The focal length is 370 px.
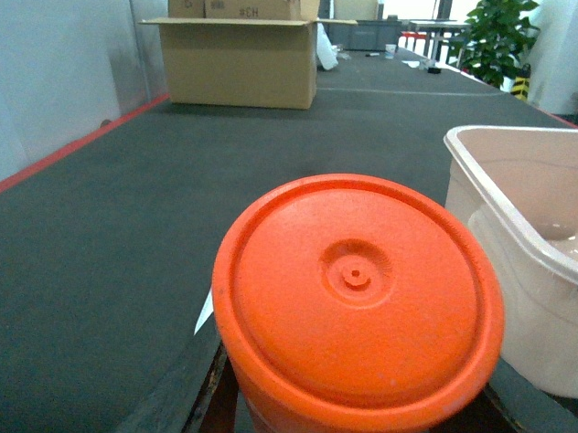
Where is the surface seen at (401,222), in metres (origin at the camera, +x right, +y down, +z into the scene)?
(0.021, 0.001, 0.067)

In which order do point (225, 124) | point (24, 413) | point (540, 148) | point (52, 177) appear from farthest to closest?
point (225, 124), point (52, 177), point (540, 148), point (24, 413)

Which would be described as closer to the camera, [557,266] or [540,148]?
[557,266]

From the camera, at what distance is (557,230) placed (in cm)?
50.0

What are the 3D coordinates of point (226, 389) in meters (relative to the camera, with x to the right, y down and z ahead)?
(-0.013, 0.035, 0.073)

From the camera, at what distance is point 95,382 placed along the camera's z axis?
32.7 centimetres

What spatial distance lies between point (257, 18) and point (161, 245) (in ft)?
2.827

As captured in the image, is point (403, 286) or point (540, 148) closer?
point (403, 286)

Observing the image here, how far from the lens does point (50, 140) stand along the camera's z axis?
838 millimetres

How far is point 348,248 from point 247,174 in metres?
0.681

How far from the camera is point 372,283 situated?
0.208 feet

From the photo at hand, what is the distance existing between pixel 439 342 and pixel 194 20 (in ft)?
3.856

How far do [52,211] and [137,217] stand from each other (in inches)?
5.64

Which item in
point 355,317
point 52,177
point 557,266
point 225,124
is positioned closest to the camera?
point 355,317

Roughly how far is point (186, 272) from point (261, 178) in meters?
0.305

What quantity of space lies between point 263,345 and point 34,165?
909mm

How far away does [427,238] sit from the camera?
0.066m

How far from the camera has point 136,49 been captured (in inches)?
47.11

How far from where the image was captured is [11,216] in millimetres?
577

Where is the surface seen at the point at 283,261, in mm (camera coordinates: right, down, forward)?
(-1, 8, 64)

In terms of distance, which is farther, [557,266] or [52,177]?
[52,177]

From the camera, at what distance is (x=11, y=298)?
41.6 cm

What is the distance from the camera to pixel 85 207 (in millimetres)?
606
